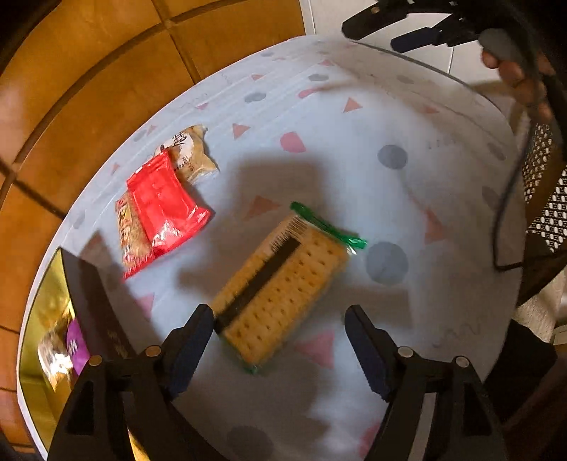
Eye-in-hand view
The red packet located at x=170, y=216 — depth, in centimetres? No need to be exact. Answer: 16 centimetres
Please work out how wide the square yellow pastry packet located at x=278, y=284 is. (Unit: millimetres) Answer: 48 millimetres
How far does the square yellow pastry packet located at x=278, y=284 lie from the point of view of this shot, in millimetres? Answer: 124 millimetres
